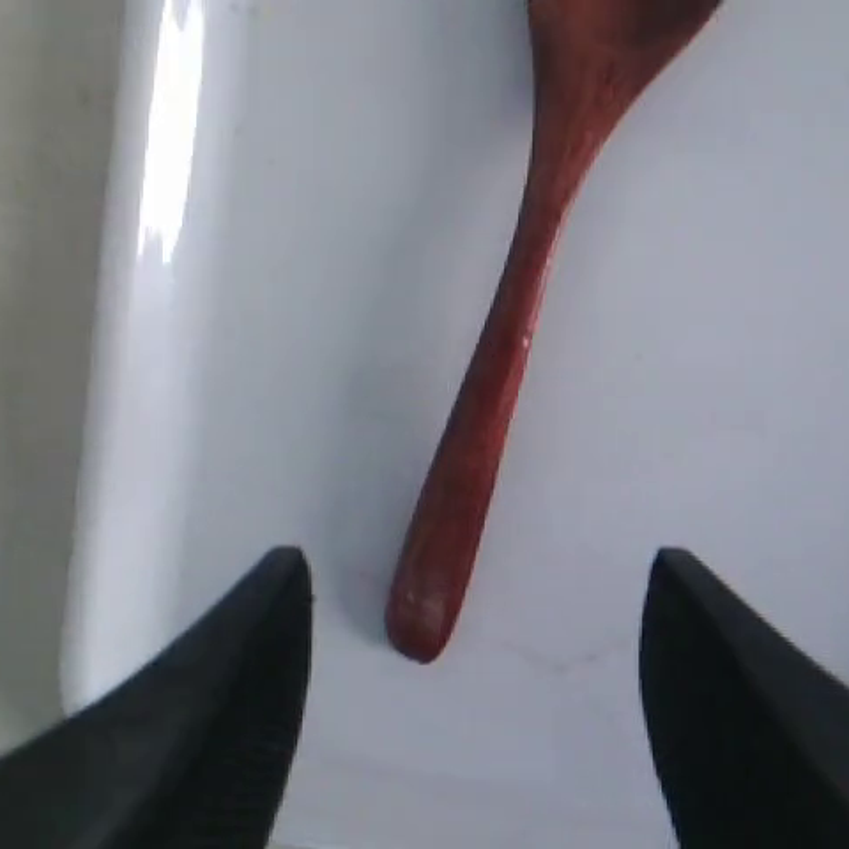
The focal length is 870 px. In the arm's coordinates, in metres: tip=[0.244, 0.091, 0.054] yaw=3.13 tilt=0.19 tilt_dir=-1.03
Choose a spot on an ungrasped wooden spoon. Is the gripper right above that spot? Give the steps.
Ungrasped wooden spoon: at (508, 354)
Where the gripper would land: (512, 475)
Gap right in the picture ≈ -0.001 m
Gap up in the picture ≈ 0.028 m
Picture right, in the arm's axes = (cos(yaw), sin(yaw)) = (cos(3.13), sin(3.13)) = (-1.000, 0.012)
Picture up, in the arm's axes = (-sin(yaw), cos(yaw)) = (-0.012, -1.000)
Move = gap right × picture right + gap up × picture up = -0.001 × (-1.000, 0.012) + 0.028 × (-0.012, -1.000) = (0.001, -0.028) m
New position = tip + move = (0.244, 0.091) + (0.001, -0.028) = (0.245, 0.063) m
Length of the move = √(0.001² + (-0.028)²) = 0.028 m
Lined up (within 0.02 m)? 0.028 ≥ 0.02, so no
